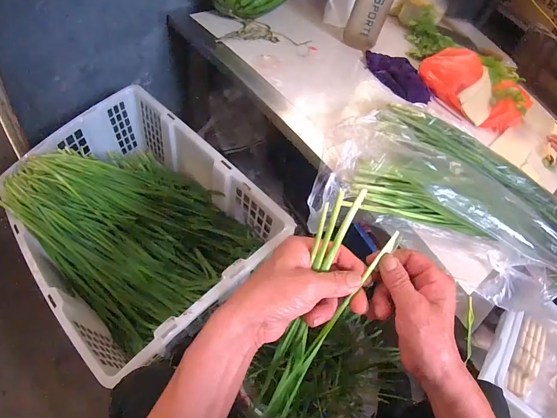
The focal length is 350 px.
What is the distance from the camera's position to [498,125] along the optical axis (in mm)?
635

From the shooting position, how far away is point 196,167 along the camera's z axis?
0.60 metres

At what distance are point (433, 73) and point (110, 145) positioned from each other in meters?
0.67

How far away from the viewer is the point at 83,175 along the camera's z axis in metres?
0.54

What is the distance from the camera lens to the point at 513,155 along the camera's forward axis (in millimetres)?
597

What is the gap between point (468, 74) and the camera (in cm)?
62.2

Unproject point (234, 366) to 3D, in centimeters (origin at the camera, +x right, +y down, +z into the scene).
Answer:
(-3.9, 12.9, 27.0)

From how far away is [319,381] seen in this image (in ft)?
1.79

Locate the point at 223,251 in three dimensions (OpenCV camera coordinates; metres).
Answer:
(-0.090, 0.068, 0.564)

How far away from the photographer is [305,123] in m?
0.52

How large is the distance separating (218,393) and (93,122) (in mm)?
579

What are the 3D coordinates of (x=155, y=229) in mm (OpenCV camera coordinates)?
(-197, 28, 537)

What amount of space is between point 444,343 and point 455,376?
1.29 inches

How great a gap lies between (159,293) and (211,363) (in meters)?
0.28

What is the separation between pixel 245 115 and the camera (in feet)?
2.99

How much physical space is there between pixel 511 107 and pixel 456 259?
48.5 cm

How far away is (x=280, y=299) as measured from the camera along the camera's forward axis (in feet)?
0.88
